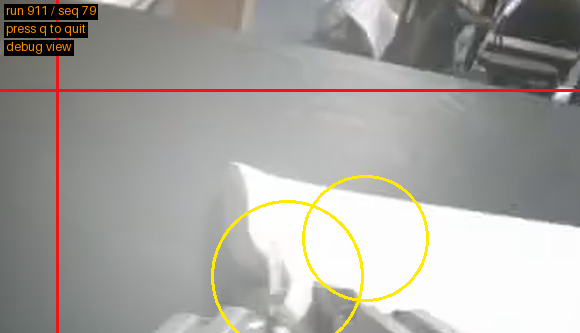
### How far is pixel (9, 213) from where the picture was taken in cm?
Approx. 22.8 centimeters.

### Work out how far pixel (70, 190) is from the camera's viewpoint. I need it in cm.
Approx. 25.0 centimeters.

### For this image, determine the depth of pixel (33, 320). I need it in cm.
Approx. 18.7 centimeters.

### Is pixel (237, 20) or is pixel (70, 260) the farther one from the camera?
Pixel (237, 20).

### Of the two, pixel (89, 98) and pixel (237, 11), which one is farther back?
Pixel (237, 11).

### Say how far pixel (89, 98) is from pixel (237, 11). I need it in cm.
Approx. 75.1 centimeters.

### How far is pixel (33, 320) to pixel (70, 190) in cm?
Approx. 7.5 centimeters.

